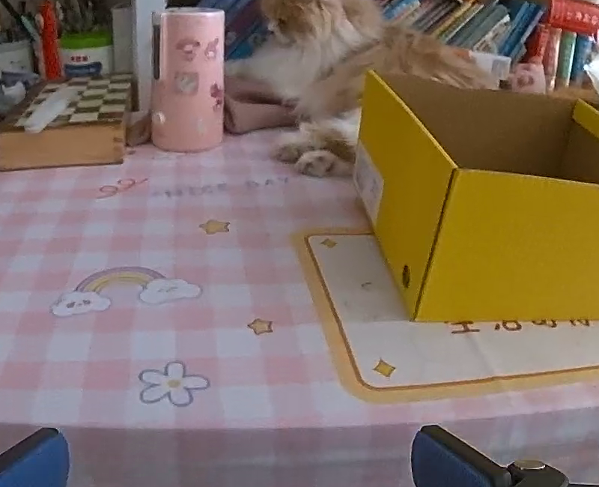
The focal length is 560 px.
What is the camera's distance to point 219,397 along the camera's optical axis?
11.67 inches

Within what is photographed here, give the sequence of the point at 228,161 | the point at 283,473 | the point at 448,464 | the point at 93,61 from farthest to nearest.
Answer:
the point at 93,61 → the point at 228,161 → the point at 283,473 → the point at 448,464

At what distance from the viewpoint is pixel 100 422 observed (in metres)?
0.269

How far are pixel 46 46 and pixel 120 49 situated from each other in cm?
12.4

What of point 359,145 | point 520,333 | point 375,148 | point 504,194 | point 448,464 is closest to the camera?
point 448,464

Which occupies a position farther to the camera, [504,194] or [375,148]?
[375,148]

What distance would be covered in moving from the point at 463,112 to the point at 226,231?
0.830 ft

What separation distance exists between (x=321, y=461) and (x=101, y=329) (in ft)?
0.522

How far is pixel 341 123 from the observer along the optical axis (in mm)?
595

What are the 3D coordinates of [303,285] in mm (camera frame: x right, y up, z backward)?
(3, -30, -403)

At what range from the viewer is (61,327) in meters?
0.333

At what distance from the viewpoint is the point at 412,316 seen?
0.377 metres

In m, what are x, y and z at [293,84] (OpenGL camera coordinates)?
(-0.006, 0.209, -0.715)

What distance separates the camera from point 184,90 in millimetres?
592

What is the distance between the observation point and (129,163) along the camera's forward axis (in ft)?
1.916

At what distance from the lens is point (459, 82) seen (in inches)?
25.55

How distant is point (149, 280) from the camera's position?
38.9 cm

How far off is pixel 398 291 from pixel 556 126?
281 millimetres

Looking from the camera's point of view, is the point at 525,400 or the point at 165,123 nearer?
the point at 525,400

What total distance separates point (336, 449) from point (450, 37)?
2.486 feet

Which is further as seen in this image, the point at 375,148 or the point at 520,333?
the point at 375,148

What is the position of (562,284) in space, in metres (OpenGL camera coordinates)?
(0.191, -0.026, -0.374)

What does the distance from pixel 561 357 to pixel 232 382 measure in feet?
0.745
